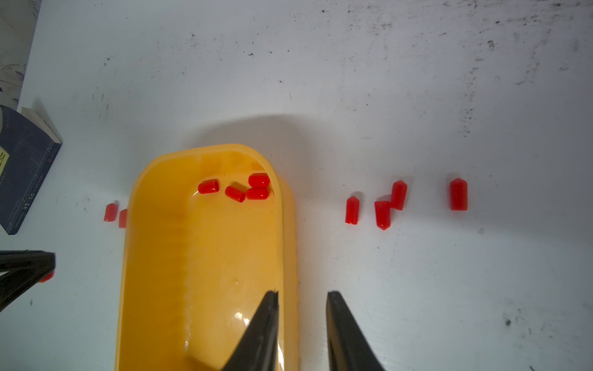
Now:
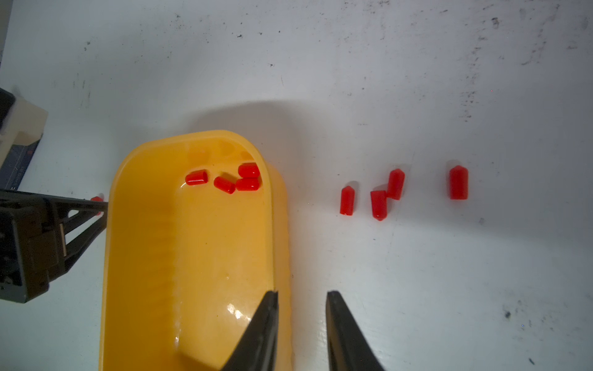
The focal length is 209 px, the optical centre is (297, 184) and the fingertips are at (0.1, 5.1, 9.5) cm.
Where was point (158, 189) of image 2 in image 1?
[172, 197]
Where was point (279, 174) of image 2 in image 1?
[287, 184]
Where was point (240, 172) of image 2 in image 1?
[250, 182]
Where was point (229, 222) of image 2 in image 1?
[239, 229]
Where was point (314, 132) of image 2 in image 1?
[321, 145]
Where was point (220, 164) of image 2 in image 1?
[231, 174]
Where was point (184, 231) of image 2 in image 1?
[196, 238]
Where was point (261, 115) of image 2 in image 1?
[270, 128]
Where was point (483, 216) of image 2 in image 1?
[483, 226]
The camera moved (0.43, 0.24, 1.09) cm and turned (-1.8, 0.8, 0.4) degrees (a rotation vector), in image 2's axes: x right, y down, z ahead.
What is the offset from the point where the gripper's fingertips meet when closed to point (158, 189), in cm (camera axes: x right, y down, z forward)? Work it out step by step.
In image 1: (172, 197)
Lens distortion: small
With the camera's turn undone = (172, 197) rotated by (1.8, -0.8, -0.4) degrees = (168, 191)
Shift in x = 168 - 158 = 10 px
Pixels from centre = 168 - 297 = -129 px
Depth = (focal length · move right - pixels from centre · move ahead) / shift = (209 · 0.43 - (-129) · 1.09) / 10 = (89.87 - (-140.61)) / 10 = 230.48 / 10 = 23.0 cm
Right of the camera = (x - centre x) · depth / focal length = (158 - 297) · 23.0 / 209 = -15.3 cm
Down from the camera = (y - centre y) · depth / focal length = (189 - 184) · 23.0 / 209 = 0.6 cm
Offset = (right, down, depth) - fingertips = (-15.3, 0.6, 23.0) - (0.1, 5.1, 9.5) = (-15.4, -4.5, 13.5) cm
Is that point where the fingertips would close? no
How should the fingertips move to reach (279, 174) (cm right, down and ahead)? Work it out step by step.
In image 1: (287, 184)
Lens distortion: small
With the camera's turn undone = (287, 184) rotated by (1.8, -0.8, -0.4) degrees = (284, 178)
Shift in x = 284 - 279 = 5 px, too small to triangulate
Estimated depth ≈ 20.6 cm
Right of the camera = (x - centre x) · depth / focal length = (279 - 297) · 20.6 / 209 = -1.8 cm
Down from the camera = (y - centre y) · depth / focal length = (174 - 184) · 20.6 / 209 = -1.0 cm
Offset = (right, down, depth) - fingertips = (-1.8, -1.0, 20.6) - (0.1, 5.1, 9.5) = (-1.9, -6.1, 11.1) cm
Is that point where the fingertips would close? no
